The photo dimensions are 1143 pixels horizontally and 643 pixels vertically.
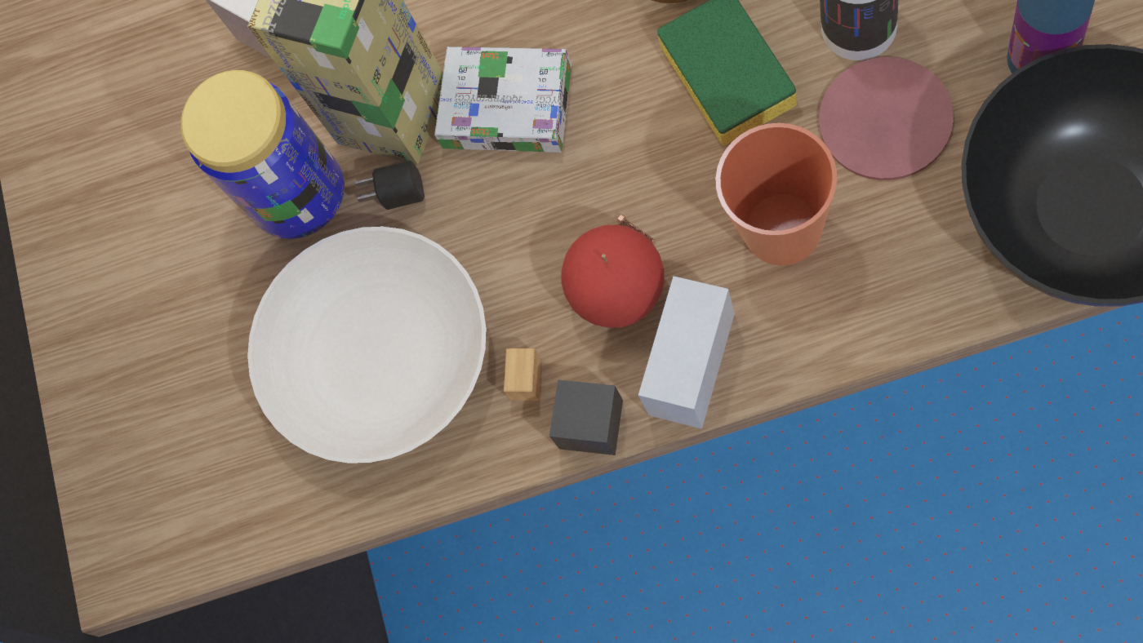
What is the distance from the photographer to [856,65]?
117.3 cm

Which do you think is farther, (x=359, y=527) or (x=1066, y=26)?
(x=359, y=527)

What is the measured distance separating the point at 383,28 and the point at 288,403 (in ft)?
0.902

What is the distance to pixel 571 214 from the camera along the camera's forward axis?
1181mm

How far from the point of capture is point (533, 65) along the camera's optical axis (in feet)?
3.909

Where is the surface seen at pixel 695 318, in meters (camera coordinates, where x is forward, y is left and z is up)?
(1.082, -0.083, 0.002)

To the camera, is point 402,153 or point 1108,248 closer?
point 1108,248

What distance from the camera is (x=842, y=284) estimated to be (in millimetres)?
1131

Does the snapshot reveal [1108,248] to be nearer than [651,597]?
Yes

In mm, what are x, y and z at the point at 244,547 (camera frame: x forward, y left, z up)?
(1148, 232, -161)

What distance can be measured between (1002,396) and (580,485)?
527 millimetres

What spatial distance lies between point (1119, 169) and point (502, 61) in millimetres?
446

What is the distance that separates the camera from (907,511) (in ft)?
6.375

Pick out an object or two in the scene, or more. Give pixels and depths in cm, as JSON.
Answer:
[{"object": "box", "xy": [504, 99], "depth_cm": 118.7}]

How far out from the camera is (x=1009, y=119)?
1.111 m

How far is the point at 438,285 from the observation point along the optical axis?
3.825 ft

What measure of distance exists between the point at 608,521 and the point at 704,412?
91.1 cm

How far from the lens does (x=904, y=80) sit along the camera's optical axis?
1.164 m
